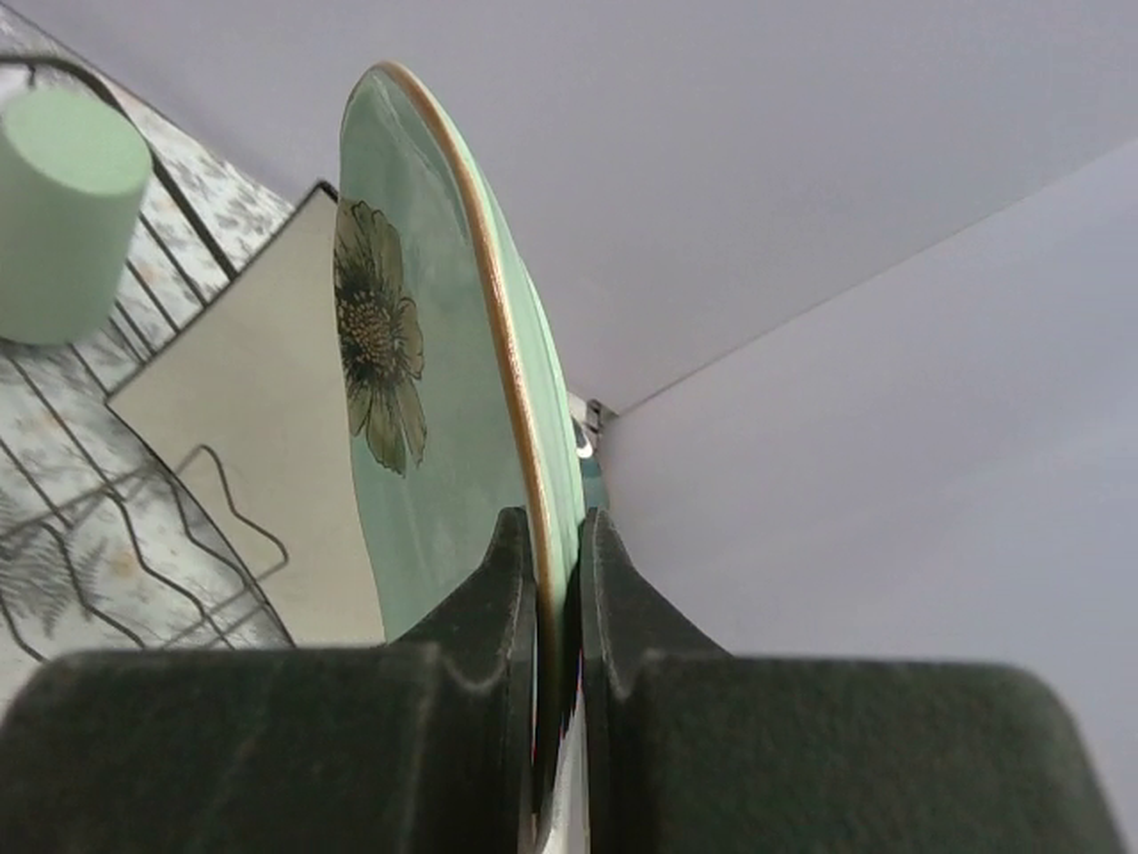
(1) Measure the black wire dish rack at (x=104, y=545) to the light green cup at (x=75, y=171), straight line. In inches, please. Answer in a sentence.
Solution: That's roughly 8.3 inches.
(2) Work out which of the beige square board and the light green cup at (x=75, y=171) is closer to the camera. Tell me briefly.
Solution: Should be the light green cup.
